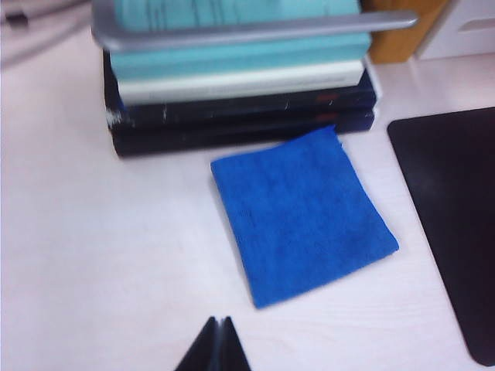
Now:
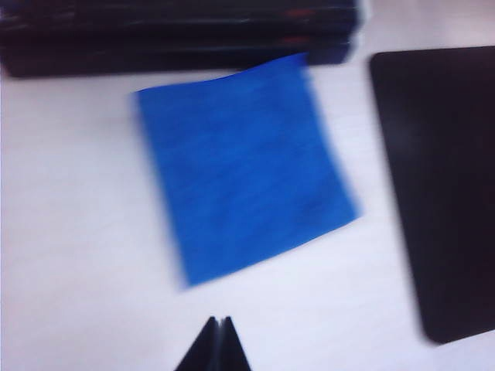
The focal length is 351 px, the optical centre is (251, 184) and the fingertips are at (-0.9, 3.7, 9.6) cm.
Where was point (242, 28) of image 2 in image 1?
[286, 111]
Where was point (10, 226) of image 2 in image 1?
[120, 262]
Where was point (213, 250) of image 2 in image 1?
[276, 277]
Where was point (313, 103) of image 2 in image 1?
[346, 161]
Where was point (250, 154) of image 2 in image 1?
[301, 202]
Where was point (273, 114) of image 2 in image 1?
[316, 171]
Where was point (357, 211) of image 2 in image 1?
[394, 244]
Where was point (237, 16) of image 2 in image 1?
[281, 105]
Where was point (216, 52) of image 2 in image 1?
[270, 129]
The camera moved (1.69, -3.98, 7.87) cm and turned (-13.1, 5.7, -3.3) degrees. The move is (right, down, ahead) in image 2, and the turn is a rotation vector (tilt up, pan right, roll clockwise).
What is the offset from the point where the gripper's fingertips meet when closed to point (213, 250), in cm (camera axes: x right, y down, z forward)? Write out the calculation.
Same point in image 1: (276, 277)
Lens distortion: small
With the camera's turn undone = (276, 277) rotated by (13.1, -5.7, 3.3) degrees = (238, 195)
Disparity in y = 195 − 250 = -55 px
Pixels from centre = 195 − 184 = 11 px
Depth = (focal length × move down − pixels from centre × move ahead) / disparity = (351 × (-3.98) − 11 × 7.87) / (-55) = (-1396.98 − 86.57) / (-55) = -1483.55 / (-55) = 27.0 cm
Right of the camera = (x − centre x) × depth / focal length = (213 − 251) × 27.0 / 351 = -2.9 cm
Down from the camera = (y − centre y) × depth / focal length = (250 − 184) × 27.0 / 351 = 5.1 cm
From the fingertips = (right, down, depth) − fingertips = (-2.9, 5.1, 27.0) − (-0.9, 3.7, 9.6) = (-2.0, 1.4, 17.4) cm
Between the fingers? no
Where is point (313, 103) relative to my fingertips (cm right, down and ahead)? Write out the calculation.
Same point in image 1: (346, 161)
Lens distortion: small
With the camera's turn undone = (346, 161) rotated by (13.1, -5.7, 3.3) degrees = (316, 84)
Disparity in y = 84 − 103 = -19 px
Pixels from centre = 84 − 184 = -100 px
Depth = (focal length × move down − pixels from centre × move ahead) / disparity = (351 × (-3.98) − (-100) × 7.87) / (-19) = (-1396.98 − (-787)) / (-19) = -609.98 / (-19) = 32.1 cm
Right of the camera = (x − centre x) × depth / focal length = (313 − 251) × 32.1 / 351 = 5.7 cm
Down from the camera = (y − centre y) × depth / focal length = (103 − 184) × 32.1 / 351 = -7.4 cm
From the fingertips = (right, down, depth) − fingertips = (5.7, -7.4, 32.1) − (-0.9, 3.7, 9.6) = (6.6, -11.1, 22.5) cm
Between the fingers? no
